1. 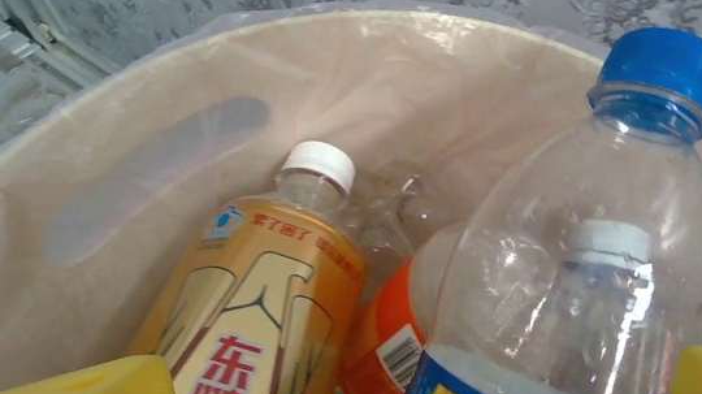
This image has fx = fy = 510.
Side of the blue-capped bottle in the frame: right.
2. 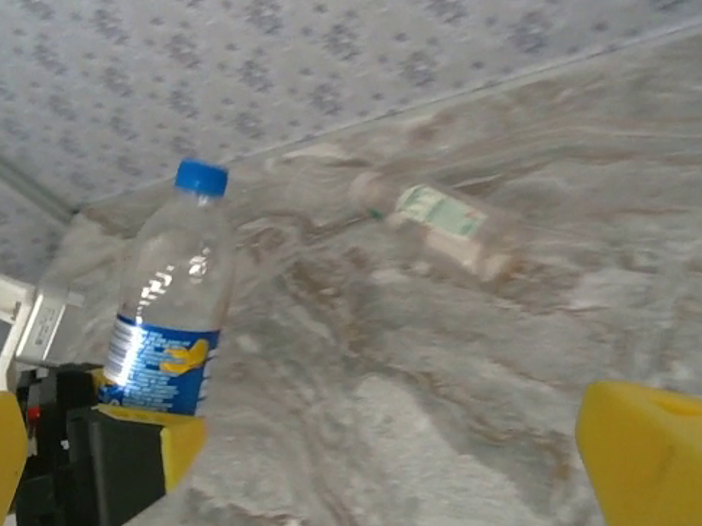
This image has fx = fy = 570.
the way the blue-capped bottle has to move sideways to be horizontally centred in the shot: right.
